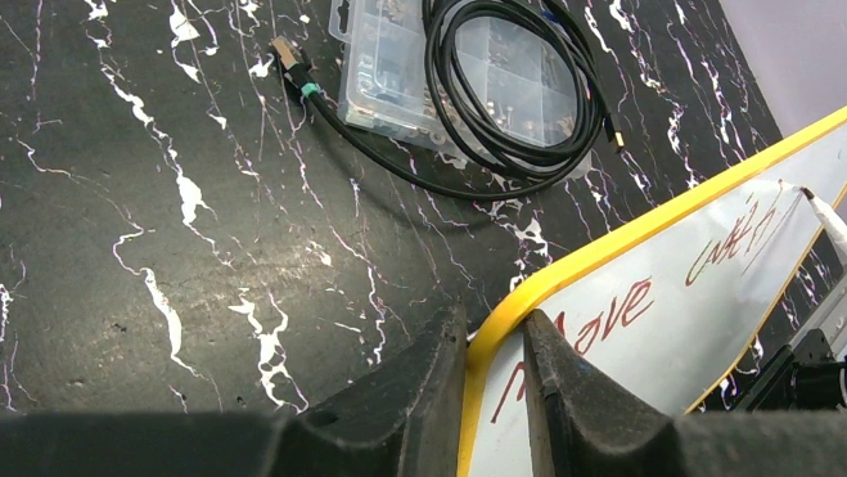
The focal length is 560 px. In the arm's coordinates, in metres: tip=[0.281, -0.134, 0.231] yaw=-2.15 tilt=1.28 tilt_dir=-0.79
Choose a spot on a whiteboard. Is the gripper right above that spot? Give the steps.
Whiteboard: pixel (657, 298)
Spot straight below the gripper: (492, 313)
Error right in the picture: about 0.089 m
Error up in the picture: about 0.021 m
Picture right, in the arm's axes = (cos(yaw), sin(yaw)) = (cos(-2.15), sin(-2.15)) = (-0.547, -0.837)
Picture up, in the arm's axes = (-sin(yaw), cos(yaw)) = (0.837, -0.547)
Move = error right * picture right + error up * picture up = 0.089 * (-0.547, -0.837) + 0.021 * (0.837, -0.547) = (-0.031, -0.086) m
New position = tip + move = (0.281, -0.134) + (-0.031, -0.086) = (0.250, -0.220) m
Length of the move = sqrt((-0.031)^2 + (-0.086)^2) = 0.091 m
Lined up (within 0.02 m)? 0.091 >= 0.02, so no
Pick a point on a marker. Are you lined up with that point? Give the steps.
Marker: pixel (846, 242)
Spot straight below the gripper: (492, 313)
Error right in the picture: about 0.227 m
Error up in the picture: about 0.068 m
Picture right, in the arm's axes = (cos(yaw), sin(yaw)) = (cos(-2.15), sin(-2.15)) = (-0.547, -0.837)
Picture up, in the arm's axes = (-sin(yaw), cos(yaw)) = (0.837, -0.547)
Move = error right * picture right + error up * picture up = 0.227 * (-0.547, -0.837) + 0.068 * (0.837, -0.547) = (-0.067, -0.227) m
New position = tip + move = (0.281, -0.134) + (-0.067, -0.227) = (0.214, -0.361) m
Length of the move = sqrt((-0.067)^2 + (-0.227)^2) = 0.237 m
Lined up (within 0.02 m)? 0.237 >= 0.02, so no
